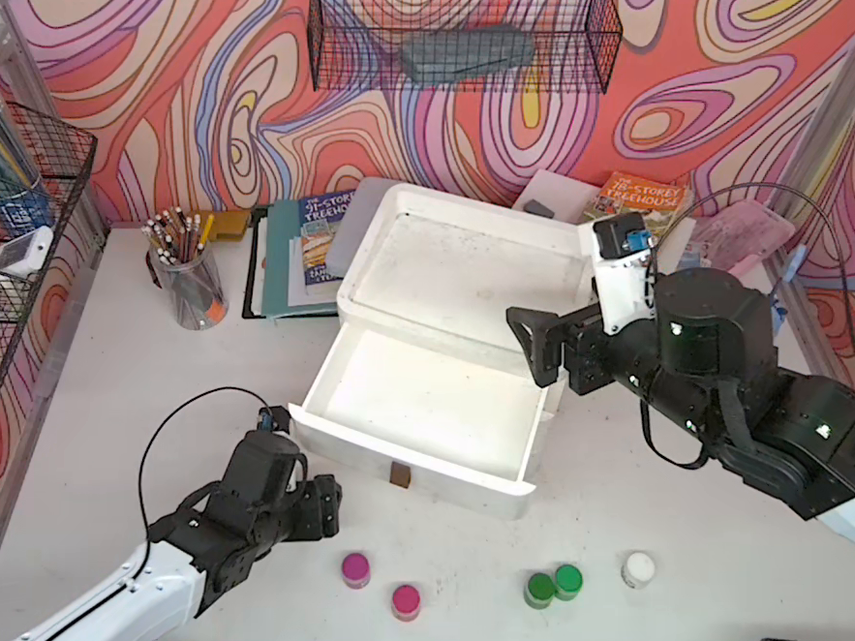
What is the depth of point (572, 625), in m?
0.83
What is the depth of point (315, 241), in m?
1.13
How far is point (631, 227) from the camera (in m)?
0.55
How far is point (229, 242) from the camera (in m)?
1.20
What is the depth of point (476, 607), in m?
0.83
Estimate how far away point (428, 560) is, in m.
0.87
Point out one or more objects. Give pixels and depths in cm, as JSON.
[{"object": "magenta paint can", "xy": [406, 601], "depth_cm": 80.9}, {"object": "pencil cup", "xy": [177, 239], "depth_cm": 100.3}, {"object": "white object in basket", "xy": [14, 258], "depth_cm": 74.1}]
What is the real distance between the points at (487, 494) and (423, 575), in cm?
22.8
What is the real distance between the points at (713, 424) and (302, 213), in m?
0.81
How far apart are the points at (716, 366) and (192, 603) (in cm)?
44.5
